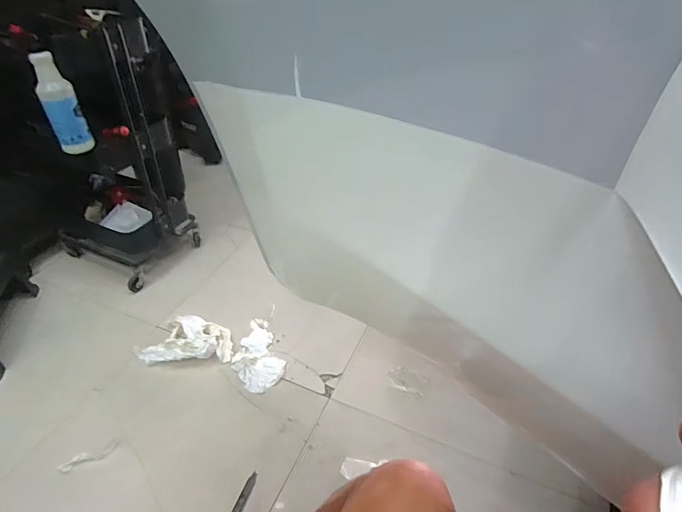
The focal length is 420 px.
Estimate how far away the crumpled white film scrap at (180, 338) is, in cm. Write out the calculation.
Endpoints: (136, 352), (232, 349)
Real size ≈ 29.4 cm
Size in the image = √((232 - 136)² + (352 - 349)²) = 96 px
Distance from the camera = focal length · real size / size in the image = 420 · 29.4 / 96 = 128.6 cm
